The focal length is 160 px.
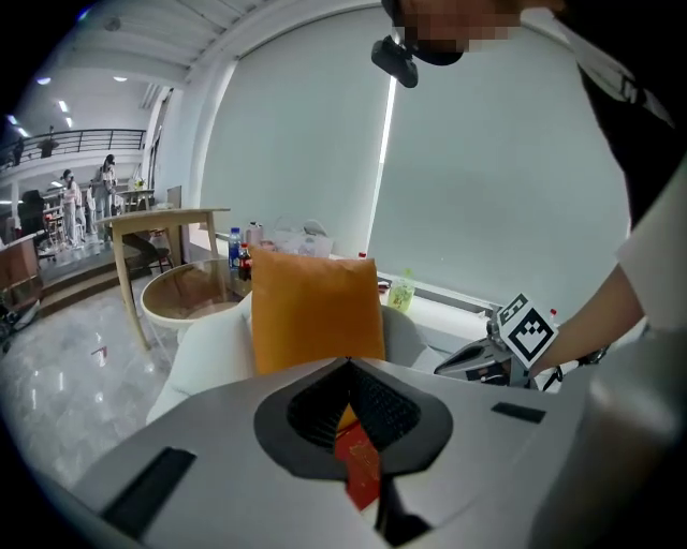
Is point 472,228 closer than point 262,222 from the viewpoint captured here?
Yes

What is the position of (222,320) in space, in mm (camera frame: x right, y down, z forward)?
(-302, 108, 332)

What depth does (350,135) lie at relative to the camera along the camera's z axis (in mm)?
722

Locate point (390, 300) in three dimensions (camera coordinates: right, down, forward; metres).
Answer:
(0.187, 0.109, 0.684)

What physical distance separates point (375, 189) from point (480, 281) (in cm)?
71.2

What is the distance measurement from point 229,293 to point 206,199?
1140 mm

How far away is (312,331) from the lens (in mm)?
337

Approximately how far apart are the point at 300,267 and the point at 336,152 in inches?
30.71

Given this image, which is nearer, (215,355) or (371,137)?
(215,355)

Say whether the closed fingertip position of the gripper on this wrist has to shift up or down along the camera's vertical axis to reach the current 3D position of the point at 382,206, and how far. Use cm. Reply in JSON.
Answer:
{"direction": "up", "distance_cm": 40.0}

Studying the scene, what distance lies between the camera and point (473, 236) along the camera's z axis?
645mm

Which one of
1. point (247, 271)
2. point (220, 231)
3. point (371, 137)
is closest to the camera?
point (247, 271)

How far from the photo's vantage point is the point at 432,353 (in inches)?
20.51

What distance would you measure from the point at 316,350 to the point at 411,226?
688 mm

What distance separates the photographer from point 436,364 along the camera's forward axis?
1.599ft

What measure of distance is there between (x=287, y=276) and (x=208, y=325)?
0.228 m

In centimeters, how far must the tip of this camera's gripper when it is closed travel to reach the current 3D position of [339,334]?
27.5

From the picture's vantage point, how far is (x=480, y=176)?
0.557 m

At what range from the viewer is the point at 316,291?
14.21 inches

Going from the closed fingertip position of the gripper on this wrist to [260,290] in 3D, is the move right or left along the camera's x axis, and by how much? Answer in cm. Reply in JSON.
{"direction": "left", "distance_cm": 19.3}

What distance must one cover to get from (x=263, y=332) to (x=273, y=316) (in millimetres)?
41

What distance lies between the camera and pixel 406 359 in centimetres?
50.5

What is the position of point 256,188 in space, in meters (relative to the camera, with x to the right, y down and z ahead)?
(-0.666, -0.645, 1.020)

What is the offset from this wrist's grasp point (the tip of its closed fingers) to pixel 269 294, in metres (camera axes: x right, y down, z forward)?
(-0.169, -0.014, 0.211)

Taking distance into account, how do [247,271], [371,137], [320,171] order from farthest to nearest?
[320,171], [371,137], [247,271]

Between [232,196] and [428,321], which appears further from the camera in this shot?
[232,196]

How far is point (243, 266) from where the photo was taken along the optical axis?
0.586m
